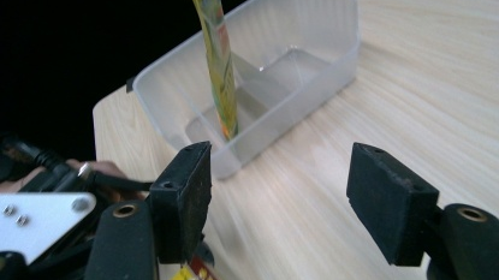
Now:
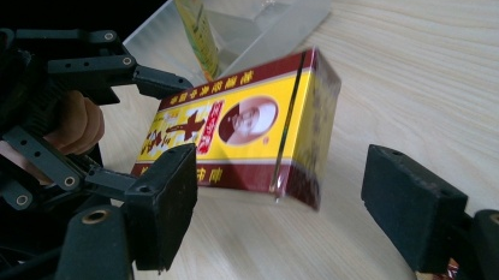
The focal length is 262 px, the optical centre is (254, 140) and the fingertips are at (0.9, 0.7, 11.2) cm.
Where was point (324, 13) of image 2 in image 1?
[349, 78]
